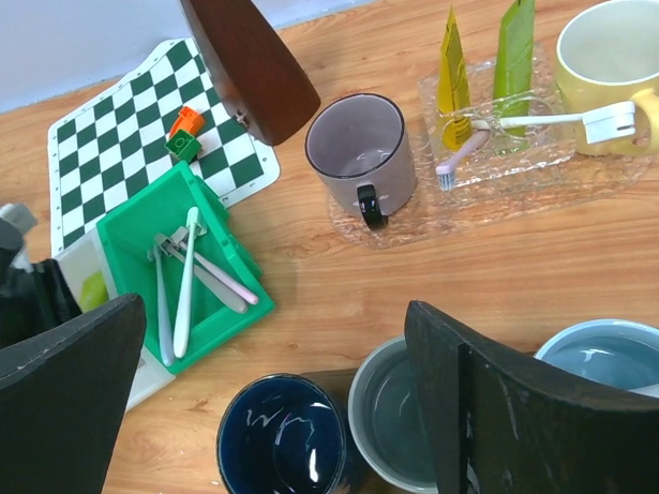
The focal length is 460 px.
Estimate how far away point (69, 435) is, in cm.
9.8
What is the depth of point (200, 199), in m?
0.452
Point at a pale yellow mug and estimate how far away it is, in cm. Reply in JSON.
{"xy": [625, 43], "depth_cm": 35.1}
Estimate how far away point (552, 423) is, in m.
0.065
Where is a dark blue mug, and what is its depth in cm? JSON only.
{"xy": [290, 464], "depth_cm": 35.3}
